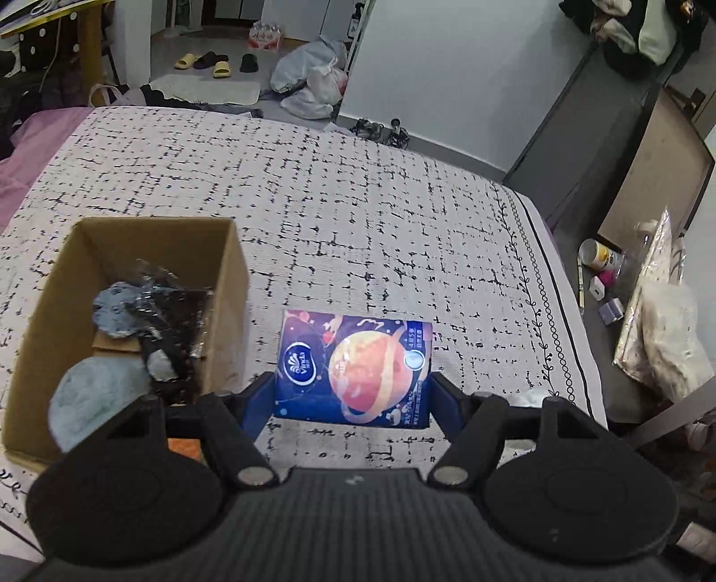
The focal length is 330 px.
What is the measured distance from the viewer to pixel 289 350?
0.468 ft

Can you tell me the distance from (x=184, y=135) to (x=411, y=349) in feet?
1.69

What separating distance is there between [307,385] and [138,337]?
176mm

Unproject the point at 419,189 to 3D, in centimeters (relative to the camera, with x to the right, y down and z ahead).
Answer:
(10.6, -17.4, 50.3)

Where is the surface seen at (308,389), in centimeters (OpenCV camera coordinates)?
(-1.9, 3.9, 13.8)

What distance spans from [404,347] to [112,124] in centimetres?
63.9

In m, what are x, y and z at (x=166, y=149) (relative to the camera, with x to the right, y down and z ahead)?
(-0.289, -0.231, 0.420)

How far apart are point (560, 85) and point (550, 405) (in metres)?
1.66

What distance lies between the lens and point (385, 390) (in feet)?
0.46

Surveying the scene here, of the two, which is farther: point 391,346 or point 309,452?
point 309,452

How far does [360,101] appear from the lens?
51.60 inches

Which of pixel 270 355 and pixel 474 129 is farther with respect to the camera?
pixel 474 129

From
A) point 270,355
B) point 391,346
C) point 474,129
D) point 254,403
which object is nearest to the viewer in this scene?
point 254,403

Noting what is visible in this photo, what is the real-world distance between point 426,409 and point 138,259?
0.851 feet

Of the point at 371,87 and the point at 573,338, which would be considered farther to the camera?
the point at 371,87

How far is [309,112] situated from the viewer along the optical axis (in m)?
1.34

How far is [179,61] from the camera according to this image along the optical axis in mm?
1441

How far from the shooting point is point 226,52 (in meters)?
1.72

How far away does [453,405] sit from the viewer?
11.1cm

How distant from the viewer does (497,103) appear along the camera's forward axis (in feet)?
3.99

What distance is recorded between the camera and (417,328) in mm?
151

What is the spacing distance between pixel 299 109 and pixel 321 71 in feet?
0.69

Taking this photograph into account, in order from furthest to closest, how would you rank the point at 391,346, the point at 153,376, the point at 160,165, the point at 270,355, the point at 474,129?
1. the point at 474,129
2. the point at 160,165
3. the point at 270,355
4. the point at 153,376
5. the point at 391,346
